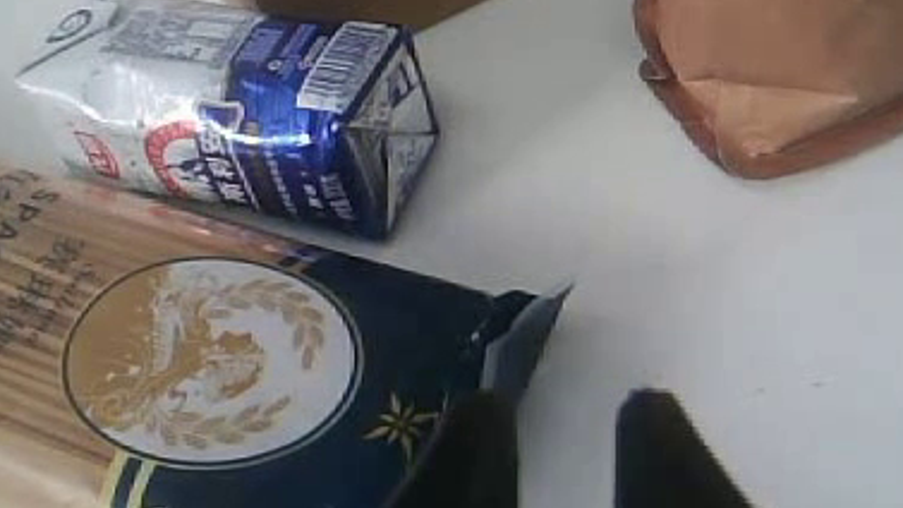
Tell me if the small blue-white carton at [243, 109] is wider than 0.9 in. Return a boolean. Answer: True
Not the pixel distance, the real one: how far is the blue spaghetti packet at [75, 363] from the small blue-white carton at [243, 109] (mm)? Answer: Taking depth into account, the blue spaghetti packet at [75, 363] and the small blue-white carton at [243, 109] are 72 mm apart.
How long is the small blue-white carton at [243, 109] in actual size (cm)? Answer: The real-world length of the small blue-white carton at [243, 109] comes to approximately 10.9 cm.
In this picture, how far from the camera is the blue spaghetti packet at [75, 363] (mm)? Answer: The camera is separated from the blue spaghetti packet at [75, 363] by 267 mm.
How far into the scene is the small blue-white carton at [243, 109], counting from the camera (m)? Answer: The estimated depth of the small blue-white carton at [243, 109] from the camera is 0.295 m.
